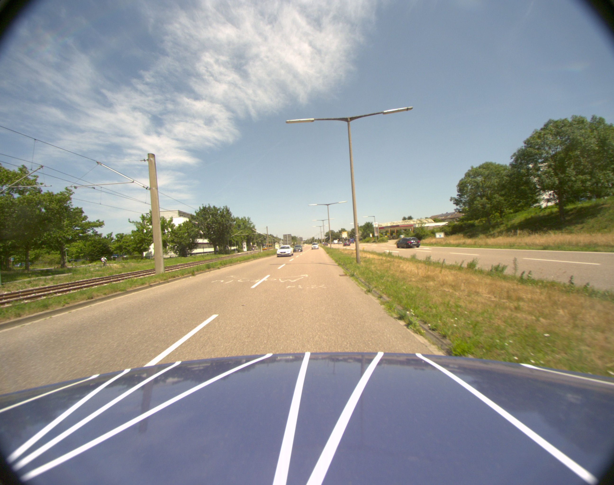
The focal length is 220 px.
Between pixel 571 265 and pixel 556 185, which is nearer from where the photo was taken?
pixel 571 265

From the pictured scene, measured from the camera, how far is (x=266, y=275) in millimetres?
11715

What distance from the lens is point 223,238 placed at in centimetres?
5809

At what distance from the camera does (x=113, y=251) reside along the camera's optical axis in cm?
5746

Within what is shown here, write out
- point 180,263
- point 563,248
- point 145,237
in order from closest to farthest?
point 563,248
point 180,263
point 145,237

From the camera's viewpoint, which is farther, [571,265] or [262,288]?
[571,265]

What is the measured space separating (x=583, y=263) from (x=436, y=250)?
12.4 m

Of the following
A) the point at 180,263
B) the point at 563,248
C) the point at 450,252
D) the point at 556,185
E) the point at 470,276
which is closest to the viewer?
the point at 470,276

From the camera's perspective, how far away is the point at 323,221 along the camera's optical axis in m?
68.8

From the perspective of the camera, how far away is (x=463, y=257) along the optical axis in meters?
14.7

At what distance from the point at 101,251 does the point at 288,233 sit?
51273 millimetres

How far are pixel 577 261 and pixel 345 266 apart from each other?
10.5 metres

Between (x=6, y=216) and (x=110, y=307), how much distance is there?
1082 inches

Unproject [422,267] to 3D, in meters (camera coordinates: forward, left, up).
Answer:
(10.49, -5.58, -1.07)

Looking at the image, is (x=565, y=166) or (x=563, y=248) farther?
(x=565, y=166)

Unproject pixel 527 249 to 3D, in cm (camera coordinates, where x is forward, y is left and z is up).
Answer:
(1506, -1529, -34)

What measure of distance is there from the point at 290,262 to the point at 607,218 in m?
28.3

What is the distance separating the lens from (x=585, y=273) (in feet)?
24.9

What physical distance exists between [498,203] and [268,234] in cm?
5167

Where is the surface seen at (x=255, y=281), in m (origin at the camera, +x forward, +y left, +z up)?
(9.84, 2.40, -1.66)

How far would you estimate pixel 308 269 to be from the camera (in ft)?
44.8

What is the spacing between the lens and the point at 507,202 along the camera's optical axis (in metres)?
29.7

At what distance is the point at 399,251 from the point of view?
24.5 meters
